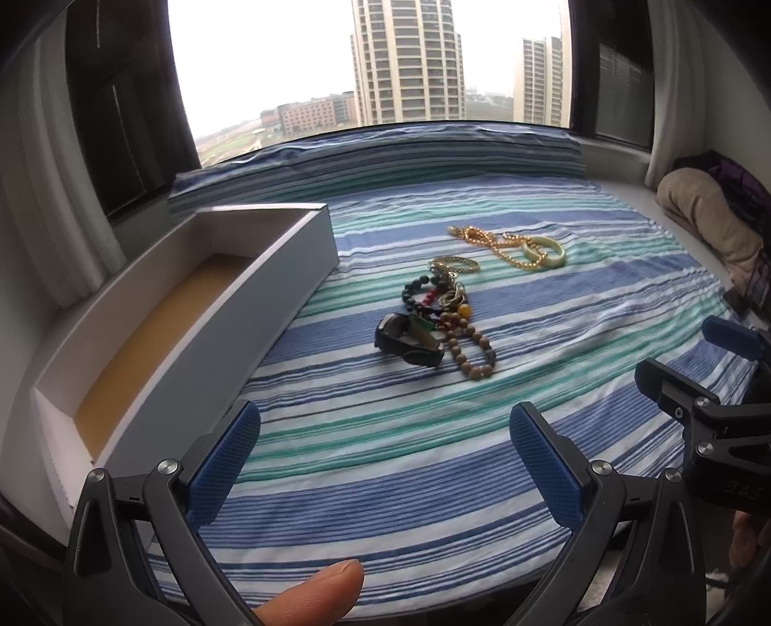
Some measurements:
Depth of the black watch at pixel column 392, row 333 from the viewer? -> In this image, the depth of the black watch at pixel column 392, row 333 is roughly 12.1 inches.
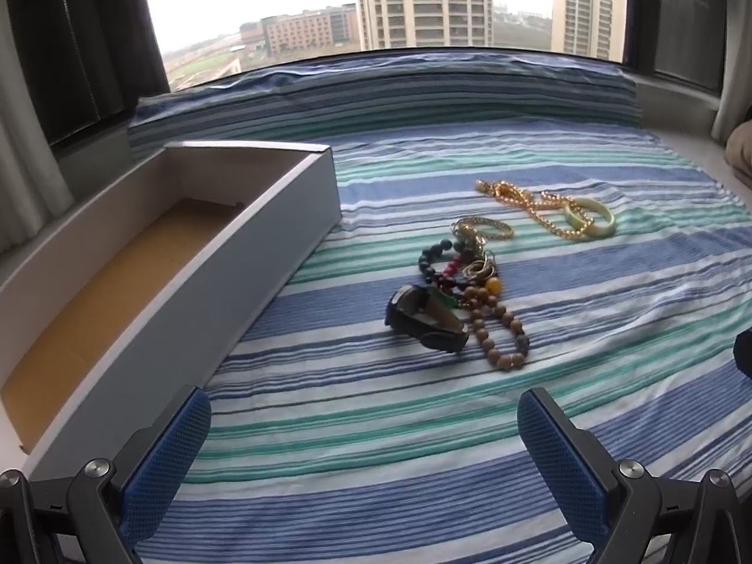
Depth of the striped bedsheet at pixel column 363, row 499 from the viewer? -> In this image, the depth of the striped bedsheet at pixel column 363, row 499 is roughly 9.0 inches.
